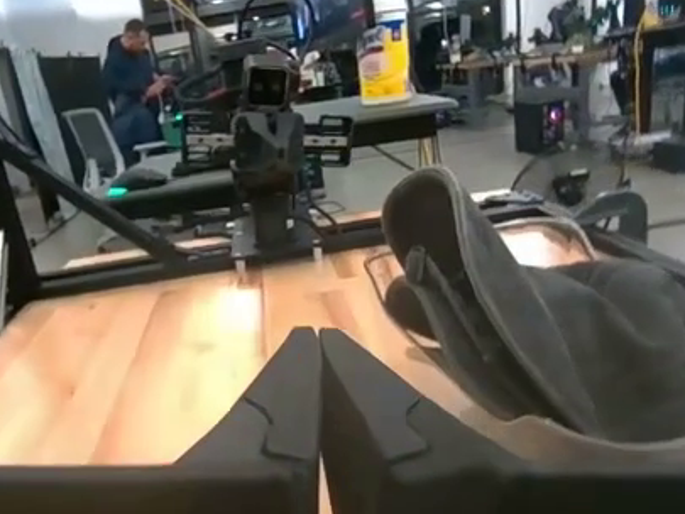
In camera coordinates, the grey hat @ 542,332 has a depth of 27.0 centimetres.
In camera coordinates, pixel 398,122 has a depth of 108.5 centimetres.
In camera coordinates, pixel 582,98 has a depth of 500.4 centimetres.
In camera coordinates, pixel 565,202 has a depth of 300.8 centimetres.
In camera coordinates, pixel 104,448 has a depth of 39.7 centimetres.
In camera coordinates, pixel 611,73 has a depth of 494.0 centimetres.
